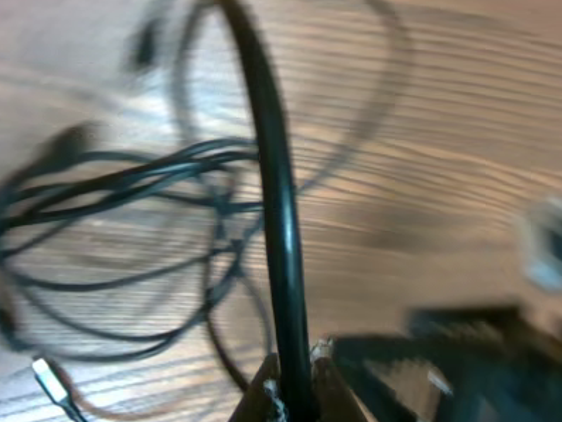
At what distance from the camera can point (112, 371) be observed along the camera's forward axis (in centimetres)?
30.7

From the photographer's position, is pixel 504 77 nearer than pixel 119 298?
No

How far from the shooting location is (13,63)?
0.864ft

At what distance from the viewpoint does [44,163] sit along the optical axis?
0.904ft

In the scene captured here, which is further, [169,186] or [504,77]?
[504,77]

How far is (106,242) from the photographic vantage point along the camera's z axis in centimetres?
29.4

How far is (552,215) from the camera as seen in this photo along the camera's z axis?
204 mm

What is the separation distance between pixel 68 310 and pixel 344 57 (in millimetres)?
254

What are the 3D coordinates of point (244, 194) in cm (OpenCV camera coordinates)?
(-2.5, -1.1, 32.3)

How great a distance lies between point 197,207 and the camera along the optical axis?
0.31 m

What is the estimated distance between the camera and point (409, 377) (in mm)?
198

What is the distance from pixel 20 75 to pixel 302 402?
264mm

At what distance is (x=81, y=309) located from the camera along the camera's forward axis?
0.965ft

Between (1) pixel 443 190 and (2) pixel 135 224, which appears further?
(1) pixel 443 190

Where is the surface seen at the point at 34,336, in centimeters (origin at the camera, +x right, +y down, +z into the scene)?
(-15.0, 7.6, 28.6)

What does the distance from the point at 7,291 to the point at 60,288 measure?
0.090ft

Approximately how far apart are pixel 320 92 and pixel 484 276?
0.773 feet
